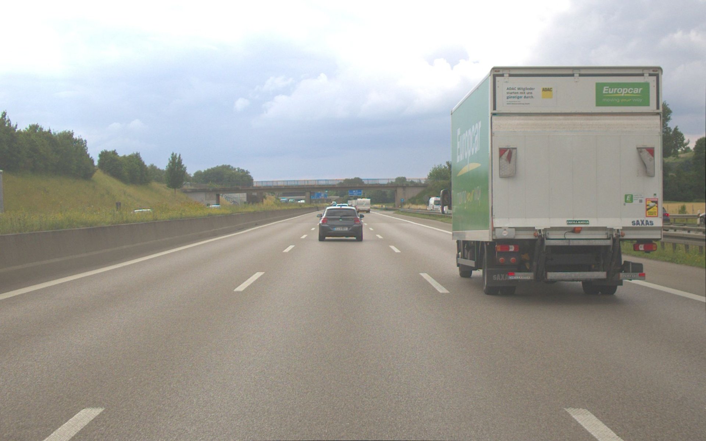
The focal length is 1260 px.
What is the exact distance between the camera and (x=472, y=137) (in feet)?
73.7

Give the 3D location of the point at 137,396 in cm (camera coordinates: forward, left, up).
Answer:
(988, 167, -141)

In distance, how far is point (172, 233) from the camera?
1684 inches

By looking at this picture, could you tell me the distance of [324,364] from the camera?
11867 mm

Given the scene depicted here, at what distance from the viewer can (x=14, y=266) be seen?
75.1 ft

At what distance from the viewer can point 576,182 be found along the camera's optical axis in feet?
56.6

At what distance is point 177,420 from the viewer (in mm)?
8820

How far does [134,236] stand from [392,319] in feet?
66.7

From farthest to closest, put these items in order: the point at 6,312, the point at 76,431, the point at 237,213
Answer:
the point at 237,213
the point at 6,312
the point at 76,431

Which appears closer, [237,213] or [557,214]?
[557,214]

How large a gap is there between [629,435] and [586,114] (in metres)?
9.57

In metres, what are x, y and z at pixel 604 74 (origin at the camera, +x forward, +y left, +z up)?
(17.34, -3.49, 1.94)

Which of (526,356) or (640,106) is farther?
(640,106)

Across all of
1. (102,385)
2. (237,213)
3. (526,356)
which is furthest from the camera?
(237,213)

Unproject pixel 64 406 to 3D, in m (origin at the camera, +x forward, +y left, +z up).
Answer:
(9.36, 2.12, -1.40)

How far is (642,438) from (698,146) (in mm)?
9924

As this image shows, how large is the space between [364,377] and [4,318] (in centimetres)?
713

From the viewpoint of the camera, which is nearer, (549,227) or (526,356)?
(526,356)

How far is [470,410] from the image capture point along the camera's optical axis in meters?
9.20

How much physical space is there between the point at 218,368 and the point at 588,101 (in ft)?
26.0

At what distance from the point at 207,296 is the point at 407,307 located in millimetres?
3794

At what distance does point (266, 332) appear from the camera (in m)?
14.6

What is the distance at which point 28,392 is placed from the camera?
10.0 metres
